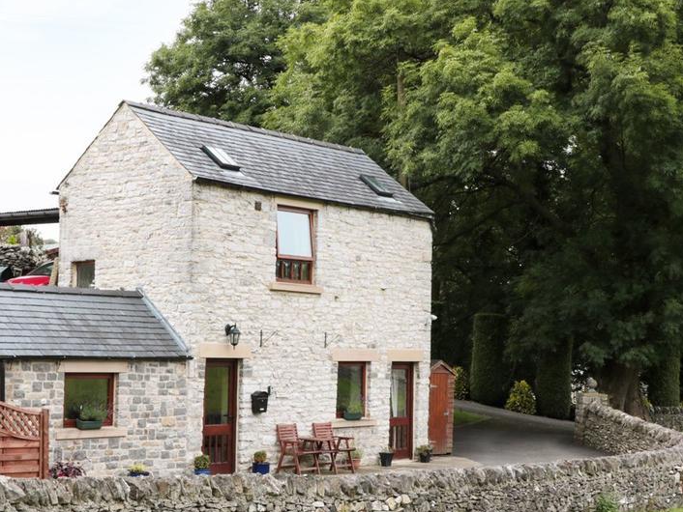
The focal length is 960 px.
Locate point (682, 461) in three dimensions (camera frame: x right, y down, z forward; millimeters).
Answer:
(6467, 3900, 17993)

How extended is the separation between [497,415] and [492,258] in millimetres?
5197

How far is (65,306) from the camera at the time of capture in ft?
53.5

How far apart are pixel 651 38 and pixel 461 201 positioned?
27.3 feet

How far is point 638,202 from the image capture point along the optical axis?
26.6 meters

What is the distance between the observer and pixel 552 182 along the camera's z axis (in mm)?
28901

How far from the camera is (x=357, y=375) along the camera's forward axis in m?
19.9

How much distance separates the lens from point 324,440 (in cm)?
1820

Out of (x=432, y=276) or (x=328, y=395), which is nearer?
(x=328, y=395)

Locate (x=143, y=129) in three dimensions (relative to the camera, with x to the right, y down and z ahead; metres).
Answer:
(-3.75, -2.39, 18.29)

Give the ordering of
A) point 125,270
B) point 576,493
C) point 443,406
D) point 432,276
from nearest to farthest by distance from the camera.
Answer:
1. point 576,493
2. point 125,270
3. point 443,406
4. point 432,276

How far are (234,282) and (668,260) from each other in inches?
505

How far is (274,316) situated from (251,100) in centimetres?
2028

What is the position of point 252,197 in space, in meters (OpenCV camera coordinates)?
(-1.68, -1.11, 18.29)

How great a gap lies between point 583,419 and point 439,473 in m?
12.8

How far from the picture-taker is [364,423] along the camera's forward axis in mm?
19672

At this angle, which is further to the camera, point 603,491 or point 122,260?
point 122,260

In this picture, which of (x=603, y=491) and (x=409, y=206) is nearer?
(x=603, y=491)

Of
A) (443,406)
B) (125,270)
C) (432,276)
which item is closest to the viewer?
(125,270)

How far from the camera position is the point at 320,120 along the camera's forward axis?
94.0 ft

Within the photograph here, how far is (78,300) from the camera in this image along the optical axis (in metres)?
16.7

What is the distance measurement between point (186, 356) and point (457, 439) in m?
10.4

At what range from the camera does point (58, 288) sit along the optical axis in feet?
54.6
